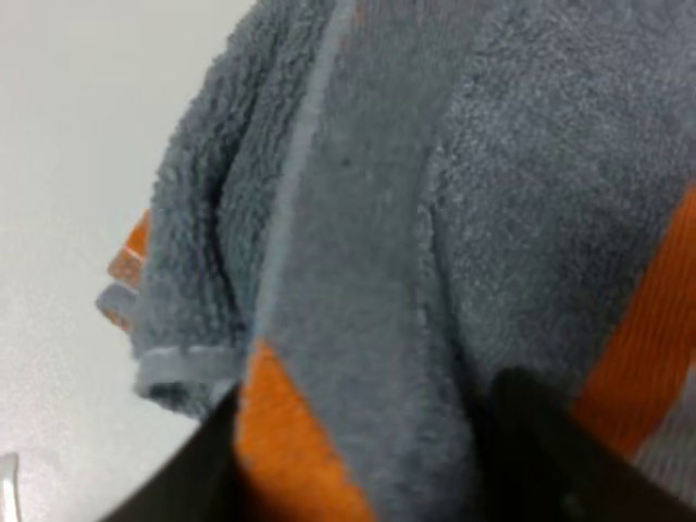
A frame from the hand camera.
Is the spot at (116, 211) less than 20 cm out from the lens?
yes
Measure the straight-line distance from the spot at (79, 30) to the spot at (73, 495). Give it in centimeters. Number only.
9.8
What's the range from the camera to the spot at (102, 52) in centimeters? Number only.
14.0
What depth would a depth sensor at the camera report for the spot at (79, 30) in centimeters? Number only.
14.1
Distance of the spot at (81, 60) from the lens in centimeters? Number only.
14.1
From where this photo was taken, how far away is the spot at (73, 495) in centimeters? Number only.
14.0
